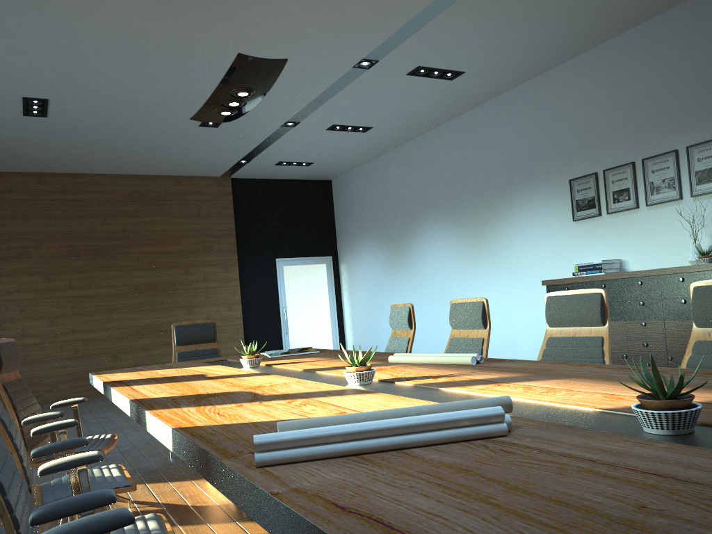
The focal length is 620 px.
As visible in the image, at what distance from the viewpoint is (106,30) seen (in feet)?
17.7

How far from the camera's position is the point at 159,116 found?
7.74m

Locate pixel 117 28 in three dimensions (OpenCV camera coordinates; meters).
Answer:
(-2.07, -2.32, 5.35)

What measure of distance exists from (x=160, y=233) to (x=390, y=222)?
4.02m

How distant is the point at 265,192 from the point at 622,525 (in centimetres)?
1140

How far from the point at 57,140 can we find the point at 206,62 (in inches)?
131

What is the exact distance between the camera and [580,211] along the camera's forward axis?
6.99 m

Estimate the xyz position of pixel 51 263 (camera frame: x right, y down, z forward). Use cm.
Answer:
(-493, -52, 995)

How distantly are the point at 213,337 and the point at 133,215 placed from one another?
19.2ft

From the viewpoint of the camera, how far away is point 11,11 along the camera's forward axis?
4921 millimetres

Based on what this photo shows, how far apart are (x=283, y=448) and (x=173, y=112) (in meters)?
7.07

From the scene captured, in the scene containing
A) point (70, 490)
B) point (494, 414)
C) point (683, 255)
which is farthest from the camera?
point (683, 255)

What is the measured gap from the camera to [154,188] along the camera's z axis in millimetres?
10775

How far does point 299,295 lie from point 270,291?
23.7 inches

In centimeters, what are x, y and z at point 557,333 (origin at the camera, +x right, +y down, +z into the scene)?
(117, 22, 356)

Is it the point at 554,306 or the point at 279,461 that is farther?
the point at 554,306

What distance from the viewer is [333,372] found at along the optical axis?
327 cm

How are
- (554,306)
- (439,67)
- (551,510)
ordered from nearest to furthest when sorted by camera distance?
(551,510) → (554,306) → (439,67)

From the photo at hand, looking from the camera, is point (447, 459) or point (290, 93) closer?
point (447, 459)

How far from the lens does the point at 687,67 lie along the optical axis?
5.79m

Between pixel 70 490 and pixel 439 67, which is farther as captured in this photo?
pixel 439 67

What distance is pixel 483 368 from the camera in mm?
2856

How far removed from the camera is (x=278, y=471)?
52.7 inches
